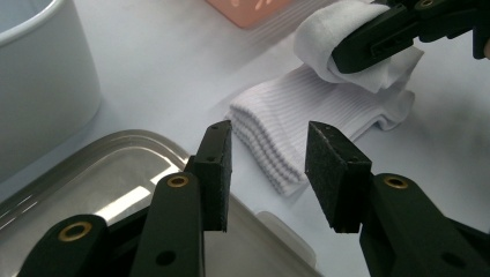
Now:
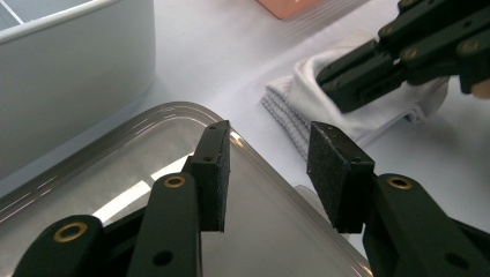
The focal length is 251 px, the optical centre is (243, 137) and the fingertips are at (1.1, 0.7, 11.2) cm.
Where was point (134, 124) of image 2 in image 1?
[87, 153]
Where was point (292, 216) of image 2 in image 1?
[256, 247]
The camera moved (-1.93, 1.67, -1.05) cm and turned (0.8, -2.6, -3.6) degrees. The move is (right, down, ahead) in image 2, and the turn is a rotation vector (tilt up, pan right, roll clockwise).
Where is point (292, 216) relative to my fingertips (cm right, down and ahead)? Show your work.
In image 1: (256, 247)
Lens distortion: small
Without the rotation = (256, 247) rotated by (-0.8, 2.6, 3.6) degrees = (260, 252)
Parallax in y = 252 − 216 = 36 px
Pixels from centre = 252 − 137 = 115 px
Depth = (focal length × move down − pixels from centre × move ahead) / parallax = (251 × 1.67 − 115 × (-1.05)) / 36 = (419.17 − (-120.75)) / 36 = 539.92 / 36 = 15.0 cm
Right of the camera = (x − centre x) × depth / focal length = (292 − 243) × 15.0 / 251 = 2.9 cm
Down from the camera = (y − centre y) × depth / focal length = (216 − 137) × 15.0 / 251 = 4.7 cm
Offset = (right, down, depth) − fingertips = (2.9, 4.7, 15.0) − (1.1, 0.7, 11.2) = (1.8, 4.0, 3.8) cm
If I closed now, would that point be between the fingertips? no
